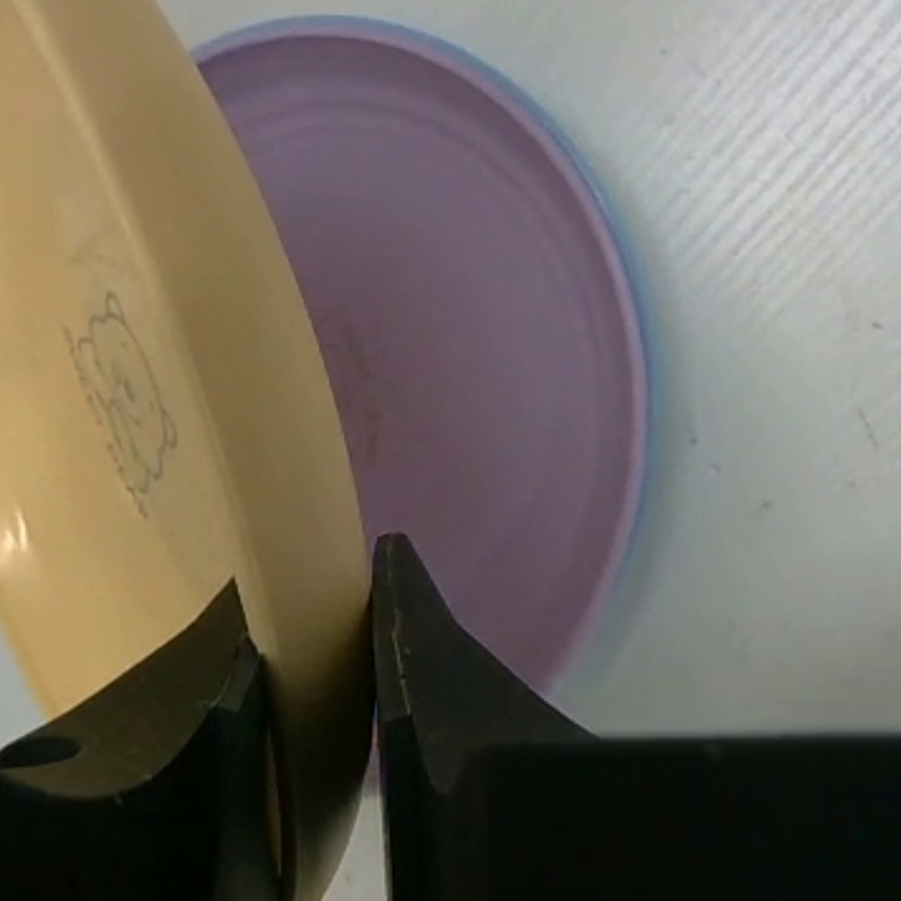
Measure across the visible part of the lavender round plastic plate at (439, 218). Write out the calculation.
Real size ≈ 16.2 cm
Opposite edges: (361, 21), (581, 638)
Size in the image = sqrt((581 - 361)^2 + (638 - 21)^2) = 655 px
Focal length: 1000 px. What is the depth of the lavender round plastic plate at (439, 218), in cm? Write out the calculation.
Depth = focal length * real size / size in the image = 1000 * 16.2 / 655 = 24.7 cm
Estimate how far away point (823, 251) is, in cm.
22.3
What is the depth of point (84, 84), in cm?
10.0
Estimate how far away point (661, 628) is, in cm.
24.7
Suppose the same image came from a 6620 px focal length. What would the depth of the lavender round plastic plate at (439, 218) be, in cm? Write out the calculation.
Depth = focal length * real size / size in the image = 6620 * 16.2 / 655 = 163.7 cm
